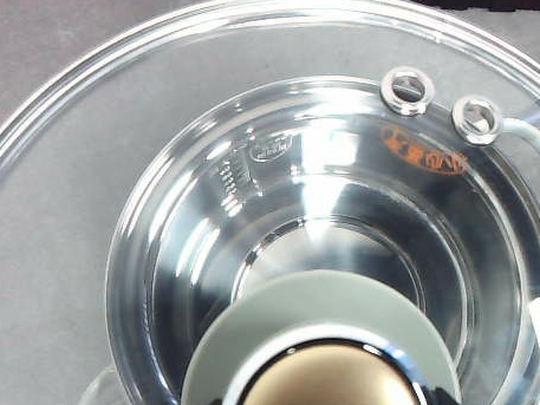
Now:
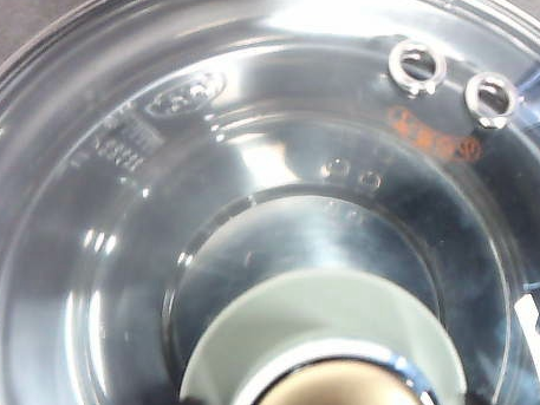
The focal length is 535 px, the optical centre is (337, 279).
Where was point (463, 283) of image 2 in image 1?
[436, 282]
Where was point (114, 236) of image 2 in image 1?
[218, 230]
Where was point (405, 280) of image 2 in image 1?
[398, 281]
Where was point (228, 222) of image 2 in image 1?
[282, 239]
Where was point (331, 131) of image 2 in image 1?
[351, 175]
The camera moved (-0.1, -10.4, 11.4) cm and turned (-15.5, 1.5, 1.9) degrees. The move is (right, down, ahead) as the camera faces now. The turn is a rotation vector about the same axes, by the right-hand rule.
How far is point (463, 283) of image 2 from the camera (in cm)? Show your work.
Same point in image 1: (436, 282)
Lens distortion: small
Without the rotation = (436, 282) rotated by (15.5, -1.5, -1.9) degrees = (422, 131)
Parallax in y = 131 − 283 = -152 px
Pixels from centre = 131 − 279 = -148 px
Depth = (focal length × move down − pixels from centre × move ahead) / parallax = (535 × (-10.4) − (-148) × 11.4) / (-152) = (-5564 − (-1687.2)) / (-152) = -3876.8 / (-152) = 25.5 cm
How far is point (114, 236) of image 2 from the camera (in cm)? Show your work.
Same point in image 1: (218, 230)
Lens distortion: small
Without the rotation = (218, 230) rotated by (15.5, -1.5, -1.9) degrees = (191, 80)
Parallax in y = 80 − 236 = -156 px
Pixels from centre = 80 − 279 = -199 px
Depth = (focal length × move down − pixels from centre × move ahead) / parallax = (535 × (-10.4) − (-199) × 11.4) / (-156) = (-5564 − (-2268.6)) / (-156) = -3295.4 / (-156) = 21.1 cm
